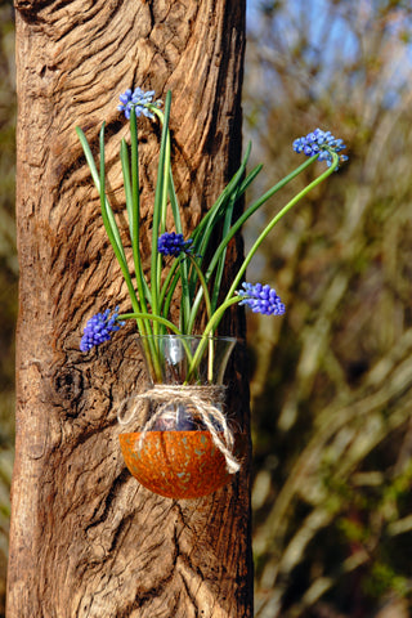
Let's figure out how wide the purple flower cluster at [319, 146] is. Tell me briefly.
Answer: My estimate is 1.8 centimeters.
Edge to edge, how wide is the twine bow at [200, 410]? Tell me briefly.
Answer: I'd say 5.6 centimeters.
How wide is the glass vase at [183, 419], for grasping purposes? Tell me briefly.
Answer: The glass vase at [183, 419]: about 6.8 centimeters.
